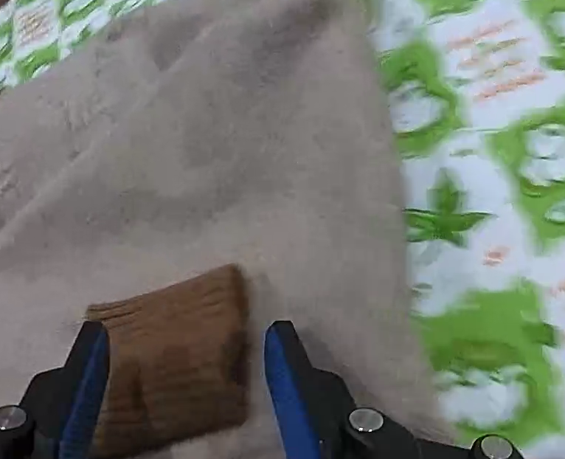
What's farther from the viewpoint: point (132, 345) or the beige cloth near (190, 144)?

The beige cloth near (190, 144)

What's farther from the viewpoint: point (299, 381) or point (439, 359)?

Point (439, 359)

What's farther from the viewpoint: point (428, 23) or point (54, 246)?

Point (54, 246)

What's farther from the viewpoint: point (0, 118) or point (164, 105)?

Point (0, 118)

Tell me the distance between point (428, 23) and point (164, 105).

Around 0.11m

